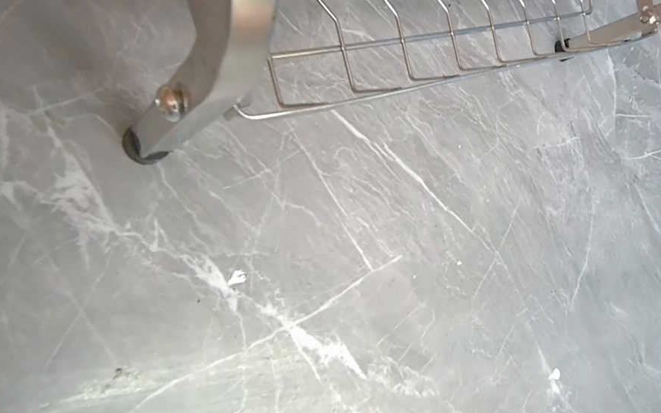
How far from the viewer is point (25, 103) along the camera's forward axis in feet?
0.71

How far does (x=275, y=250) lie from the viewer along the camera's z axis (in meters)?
0.26

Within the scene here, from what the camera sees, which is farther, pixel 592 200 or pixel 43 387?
pixel 592 200

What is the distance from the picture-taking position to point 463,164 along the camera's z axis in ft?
1.04

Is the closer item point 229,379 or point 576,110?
point 229,379

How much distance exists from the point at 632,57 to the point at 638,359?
10.73 inches

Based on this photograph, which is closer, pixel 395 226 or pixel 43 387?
pixel 43 387

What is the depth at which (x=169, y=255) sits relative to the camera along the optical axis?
23.8 centimetres

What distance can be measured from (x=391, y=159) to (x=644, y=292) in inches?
12.21

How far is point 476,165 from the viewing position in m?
0.33

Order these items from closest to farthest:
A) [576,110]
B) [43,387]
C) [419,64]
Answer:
[43,387] → [419,64] → [576,110]

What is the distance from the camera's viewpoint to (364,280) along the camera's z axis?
281 mm

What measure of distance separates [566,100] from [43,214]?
0.34 metres

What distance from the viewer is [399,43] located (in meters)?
0.29

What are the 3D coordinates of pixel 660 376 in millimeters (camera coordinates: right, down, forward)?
(316, 156, 433)

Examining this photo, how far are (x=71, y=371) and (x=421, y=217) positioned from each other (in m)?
0.17

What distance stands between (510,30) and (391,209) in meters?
0.16

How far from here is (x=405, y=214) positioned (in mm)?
295

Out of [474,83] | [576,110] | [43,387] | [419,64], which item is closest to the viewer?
[43,387]

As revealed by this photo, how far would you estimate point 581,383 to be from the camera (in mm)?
371

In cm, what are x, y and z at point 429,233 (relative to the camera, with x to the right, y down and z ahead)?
(6.1, 1.5, 30.4)

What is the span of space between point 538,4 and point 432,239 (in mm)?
203

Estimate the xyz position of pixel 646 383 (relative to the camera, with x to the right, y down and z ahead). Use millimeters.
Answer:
(290, 156, 419)
